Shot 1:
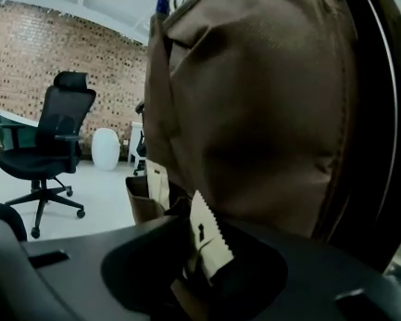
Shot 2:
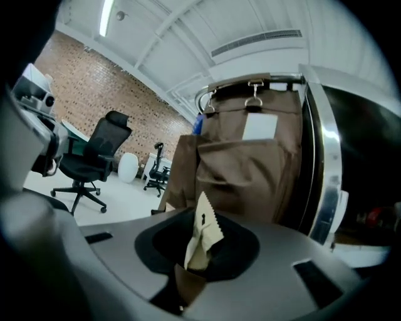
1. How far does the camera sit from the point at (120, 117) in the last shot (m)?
0.941 m
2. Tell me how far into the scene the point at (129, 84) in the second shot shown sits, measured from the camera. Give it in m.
1.682 m
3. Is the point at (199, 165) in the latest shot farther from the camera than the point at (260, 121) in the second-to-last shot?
yep
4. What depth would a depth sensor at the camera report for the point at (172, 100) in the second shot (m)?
2.588 m
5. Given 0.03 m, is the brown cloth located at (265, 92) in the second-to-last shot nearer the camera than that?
nope
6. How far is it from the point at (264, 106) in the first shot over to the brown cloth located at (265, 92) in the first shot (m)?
0.006 m
